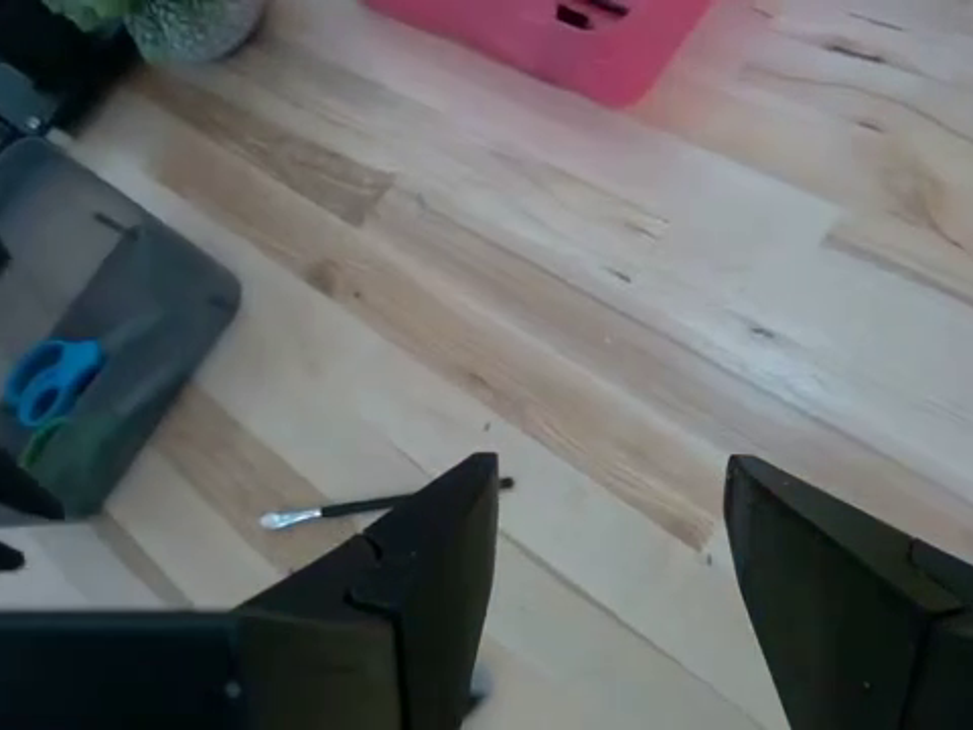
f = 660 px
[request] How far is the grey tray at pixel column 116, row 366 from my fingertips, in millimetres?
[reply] 405 mm
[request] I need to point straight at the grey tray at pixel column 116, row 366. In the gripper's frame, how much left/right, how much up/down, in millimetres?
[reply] left: 279 mm, then down: 83 mm
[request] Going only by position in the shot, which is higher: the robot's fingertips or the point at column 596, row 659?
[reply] the robot's fingertips
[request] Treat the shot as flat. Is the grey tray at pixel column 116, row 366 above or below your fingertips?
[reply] above
